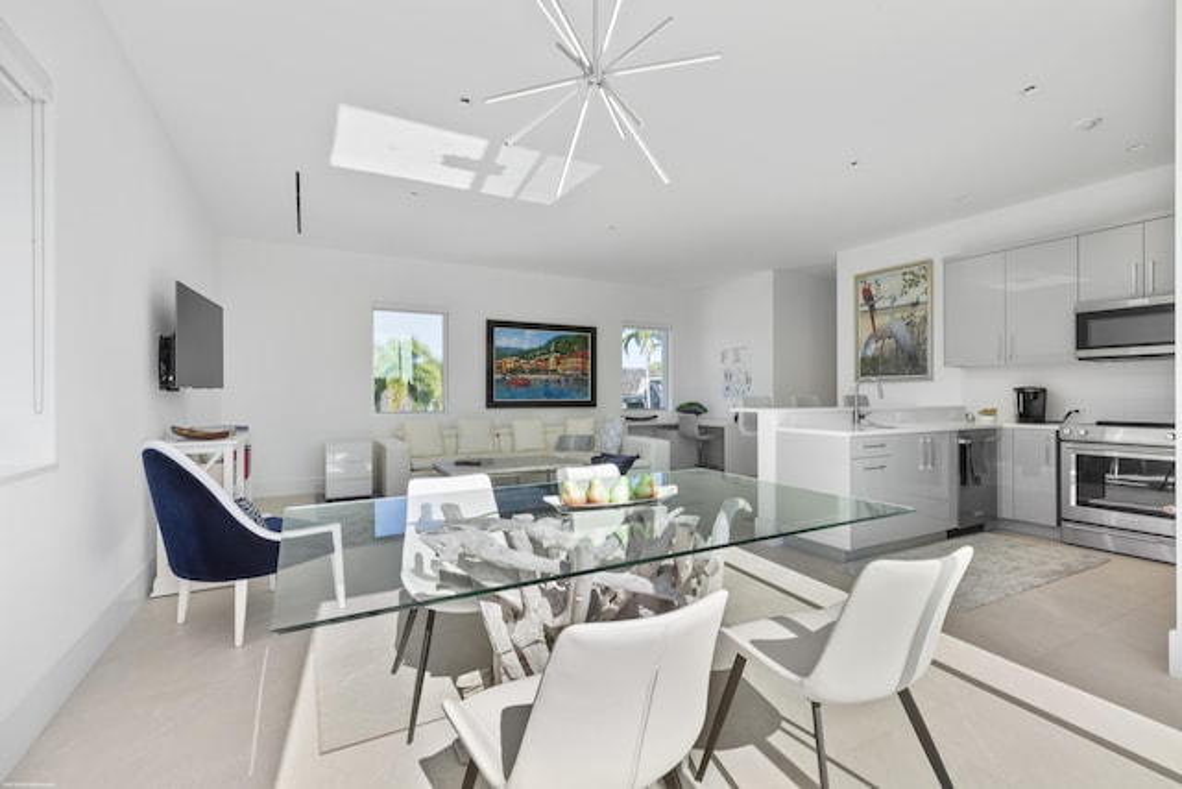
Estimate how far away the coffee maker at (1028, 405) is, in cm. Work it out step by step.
Endpoints: (1030, 386), (1030, 423)
Actual span ≈ 31.1 cm
Span in the image = 423 - 386 = 37 px
Focal length ≈ 550 px
Depth = focal length · actual span / span in the image = 550 · 31.1 / 37 = 462.3 cm
